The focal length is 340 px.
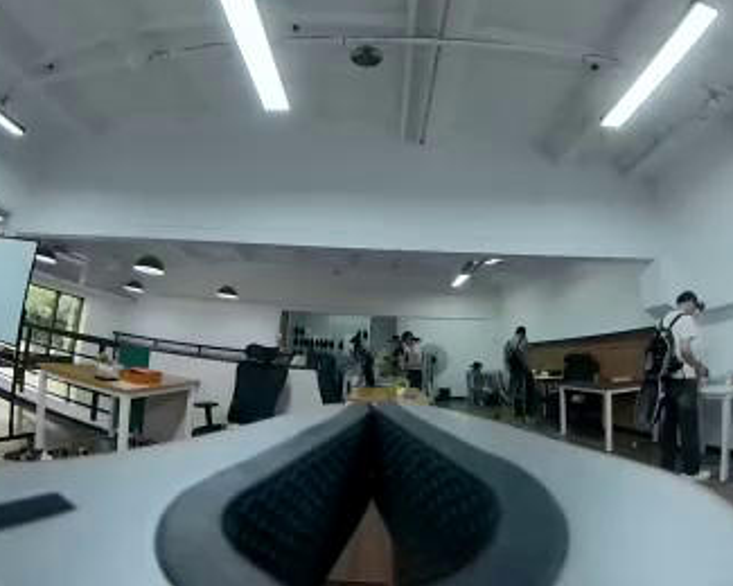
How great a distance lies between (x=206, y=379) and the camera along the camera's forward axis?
3.019 meters

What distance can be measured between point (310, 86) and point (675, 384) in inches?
170.45

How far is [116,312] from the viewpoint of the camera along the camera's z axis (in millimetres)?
5840

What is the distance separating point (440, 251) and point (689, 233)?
8.666 ft

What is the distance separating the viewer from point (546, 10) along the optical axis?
1.745 meters

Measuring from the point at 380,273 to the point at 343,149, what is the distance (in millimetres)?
2806

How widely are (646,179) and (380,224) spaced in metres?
3.241

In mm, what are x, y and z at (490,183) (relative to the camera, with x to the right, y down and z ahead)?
(1297, -1117, 3289)

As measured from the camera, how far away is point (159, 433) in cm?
295.1

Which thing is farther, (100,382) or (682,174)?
(682,174)

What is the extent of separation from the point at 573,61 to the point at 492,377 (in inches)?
194.99

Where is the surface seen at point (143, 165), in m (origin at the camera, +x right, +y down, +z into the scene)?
(-2.728, -1.456, 3.531)

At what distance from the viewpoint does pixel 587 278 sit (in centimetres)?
476.6

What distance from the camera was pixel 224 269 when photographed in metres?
5.959

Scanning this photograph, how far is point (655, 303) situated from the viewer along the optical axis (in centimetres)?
309.9

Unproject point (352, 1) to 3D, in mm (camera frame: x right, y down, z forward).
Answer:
(-118, -2151, 1977)

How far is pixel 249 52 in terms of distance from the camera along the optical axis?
5.488ft

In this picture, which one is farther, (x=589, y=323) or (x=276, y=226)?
(x=589, y=323)

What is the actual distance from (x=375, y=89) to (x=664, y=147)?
3.032m

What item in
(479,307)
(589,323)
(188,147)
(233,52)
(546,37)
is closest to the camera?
(546,37)

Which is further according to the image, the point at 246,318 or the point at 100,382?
the point at 246,318

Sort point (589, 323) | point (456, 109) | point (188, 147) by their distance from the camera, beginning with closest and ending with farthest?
point (456, 109)
point (188, 147)
point (589, 323)

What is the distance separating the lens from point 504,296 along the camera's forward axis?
5.845m
